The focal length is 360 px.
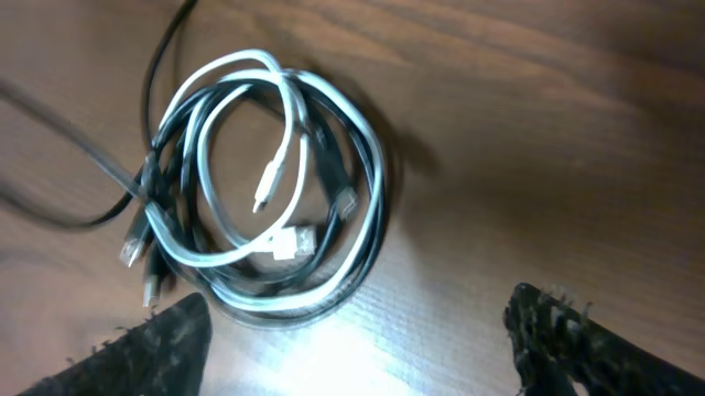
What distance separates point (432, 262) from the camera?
0.173m

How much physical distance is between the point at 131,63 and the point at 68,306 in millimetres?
168

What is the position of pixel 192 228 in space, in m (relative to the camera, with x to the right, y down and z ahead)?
(-0.093, 0.019, 0.211)

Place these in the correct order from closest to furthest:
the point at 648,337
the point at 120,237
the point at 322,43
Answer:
the point at 648,337 < the point at 322,43 < the point at 120,237

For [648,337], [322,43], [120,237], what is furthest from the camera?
[120,237]

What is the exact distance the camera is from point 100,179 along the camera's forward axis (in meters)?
0.238

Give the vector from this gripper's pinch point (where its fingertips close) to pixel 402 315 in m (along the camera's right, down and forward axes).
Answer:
(0.026, 0.023, 0.079)

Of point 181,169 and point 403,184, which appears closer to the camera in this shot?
point 403,184

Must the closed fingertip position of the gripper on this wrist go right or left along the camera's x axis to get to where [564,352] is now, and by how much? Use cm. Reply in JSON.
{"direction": "right", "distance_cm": 4.5}

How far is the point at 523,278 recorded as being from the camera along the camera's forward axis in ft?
0.526

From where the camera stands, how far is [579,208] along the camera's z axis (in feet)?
0.516

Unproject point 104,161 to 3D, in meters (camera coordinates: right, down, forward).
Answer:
(-0.165, -0.024, 0.239)

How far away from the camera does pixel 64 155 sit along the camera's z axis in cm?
25.0

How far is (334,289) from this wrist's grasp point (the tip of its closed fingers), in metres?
0.091

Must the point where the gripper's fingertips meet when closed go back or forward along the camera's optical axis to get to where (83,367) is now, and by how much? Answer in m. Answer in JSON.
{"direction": "back", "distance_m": 0.034}

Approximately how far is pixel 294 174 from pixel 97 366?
14.4cm

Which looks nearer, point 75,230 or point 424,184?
point 424,184

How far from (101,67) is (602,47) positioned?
0.303 metres

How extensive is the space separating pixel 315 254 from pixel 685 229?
0.162 meters

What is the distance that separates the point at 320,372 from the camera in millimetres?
182

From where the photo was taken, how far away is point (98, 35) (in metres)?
0.254

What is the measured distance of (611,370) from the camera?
61mm

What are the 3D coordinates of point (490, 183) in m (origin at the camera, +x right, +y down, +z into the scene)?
(0.067, -0.006, 0.169)

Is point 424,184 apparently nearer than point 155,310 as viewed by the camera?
Yes

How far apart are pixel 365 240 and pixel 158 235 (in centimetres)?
12.0

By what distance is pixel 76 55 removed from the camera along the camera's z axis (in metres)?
0.258

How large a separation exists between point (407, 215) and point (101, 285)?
0.657 feet
